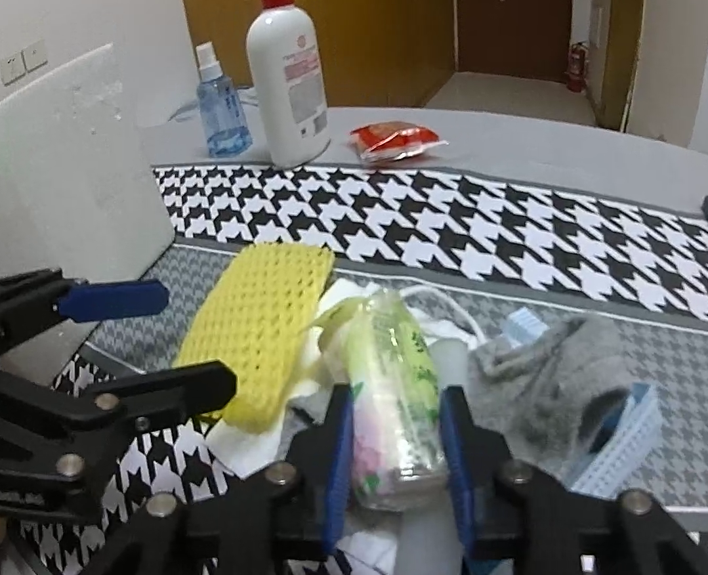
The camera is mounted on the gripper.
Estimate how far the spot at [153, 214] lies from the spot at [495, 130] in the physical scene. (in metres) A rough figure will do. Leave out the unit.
0.32

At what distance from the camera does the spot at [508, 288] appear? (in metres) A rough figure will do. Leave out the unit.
0.21

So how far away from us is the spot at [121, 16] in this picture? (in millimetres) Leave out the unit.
1030

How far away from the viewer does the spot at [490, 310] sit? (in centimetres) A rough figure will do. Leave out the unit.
20

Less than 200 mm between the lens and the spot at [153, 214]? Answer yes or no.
no

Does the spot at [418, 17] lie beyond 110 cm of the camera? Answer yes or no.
yes

